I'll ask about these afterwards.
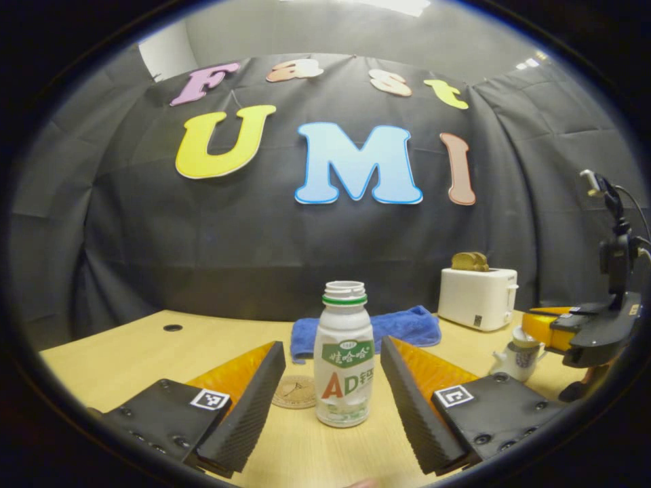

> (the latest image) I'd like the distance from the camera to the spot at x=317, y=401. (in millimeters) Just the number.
185
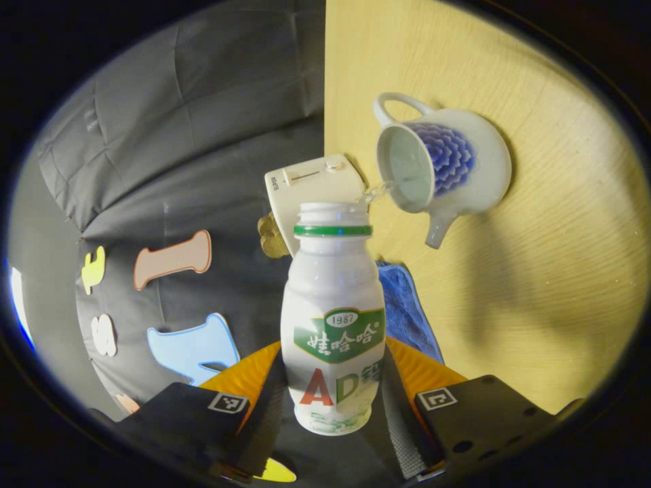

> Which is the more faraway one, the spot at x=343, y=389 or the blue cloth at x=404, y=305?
blue cloth at x=404, y=305
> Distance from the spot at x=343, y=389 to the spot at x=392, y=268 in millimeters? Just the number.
263
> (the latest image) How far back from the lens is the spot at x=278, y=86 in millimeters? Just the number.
458
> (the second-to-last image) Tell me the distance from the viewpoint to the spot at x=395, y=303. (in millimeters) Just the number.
615
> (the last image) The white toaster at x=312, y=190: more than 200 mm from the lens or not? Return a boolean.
true
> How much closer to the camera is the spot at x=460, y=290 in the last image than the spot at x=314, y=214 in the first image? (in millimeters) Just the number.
380
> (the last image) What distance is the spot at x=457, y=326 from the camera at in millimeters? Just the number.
223
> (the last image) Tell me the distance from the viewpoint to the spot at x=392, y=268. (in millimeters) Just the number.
334
